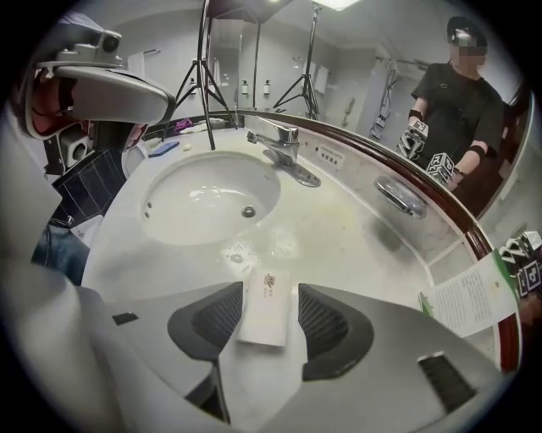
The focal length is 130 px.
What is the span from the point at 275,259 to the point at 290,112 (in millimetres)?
1875

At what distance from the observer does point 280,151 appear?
1.076 feet

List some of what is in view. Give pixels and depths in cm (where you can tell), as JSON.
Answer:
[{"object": "pale marble countertop", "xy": [339, 233], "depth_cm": 20.5}, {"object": "green-and-white leaflet", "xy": [471, 300]}, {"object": "shallow chrome soap dish", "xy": [402, 195]}, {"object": "chrome faucet", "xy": [284, 144], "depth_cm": 31.5}, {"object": "mirror", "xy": [356, 92]}, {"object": "white oval basin", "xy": [212, 199]}]

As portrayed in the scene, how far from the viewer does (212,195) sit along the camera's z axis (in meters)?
0.427

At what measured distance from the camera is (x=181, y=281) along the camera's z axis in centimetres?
12.3

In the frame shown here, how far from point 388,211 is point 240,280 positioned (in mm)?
322

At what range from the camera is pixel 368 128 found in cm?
138.2

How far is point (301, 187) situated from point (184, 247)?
265 millimetres

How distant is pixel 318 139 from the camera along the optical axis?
344 mm

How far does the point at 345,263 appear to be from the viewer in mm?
167

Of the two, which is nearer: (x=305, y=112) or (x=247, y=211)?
(x=247, y=211)

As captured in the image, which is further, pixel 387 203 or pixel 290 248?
pixel 387 203

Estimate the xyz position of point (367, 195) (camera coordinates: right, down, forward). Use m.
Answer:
(0.227, -0.058, 0.267)

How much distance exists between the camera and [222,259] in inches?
6.01

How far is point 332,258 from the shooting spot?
17.1 cm

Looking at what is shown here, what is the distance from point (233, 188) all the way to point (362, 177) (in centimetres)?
41.9

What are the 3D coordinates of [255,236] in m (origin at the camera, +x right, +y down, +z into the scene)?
(-0.027, 0.025, 0.185)
